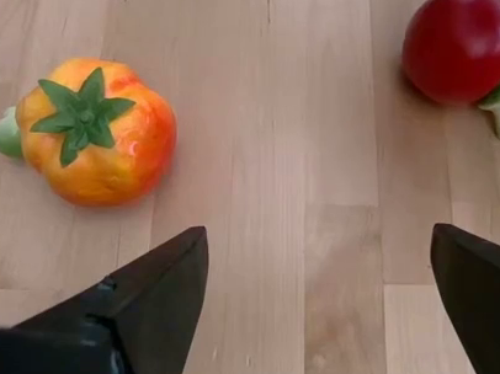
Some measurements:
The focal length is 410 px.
Assuming x increases rightward, does the pepper near (92, 132) have a smaller x-coordinate than the image's centre pixel? yes
If the hand sits mid-frame, which side of it, left or right, has more room to spare because of the pepper near (92, 132)? right
